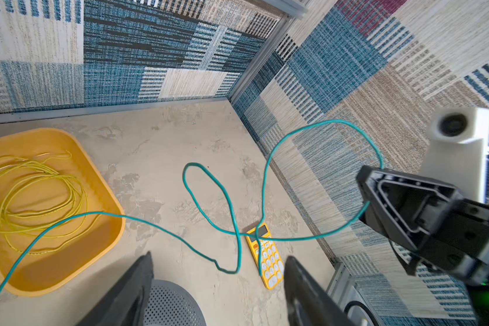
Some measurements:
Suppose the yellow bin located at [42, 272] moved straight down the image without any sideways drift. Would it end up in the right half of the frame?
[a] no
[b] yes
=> a
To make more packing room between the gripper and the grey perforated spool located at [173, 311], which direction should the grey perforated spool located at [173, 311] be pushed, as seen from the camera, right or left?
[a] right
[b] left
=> b
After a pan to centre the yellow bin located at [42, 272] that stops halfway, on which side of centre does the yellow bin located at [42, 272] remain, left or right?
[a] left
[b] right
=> a
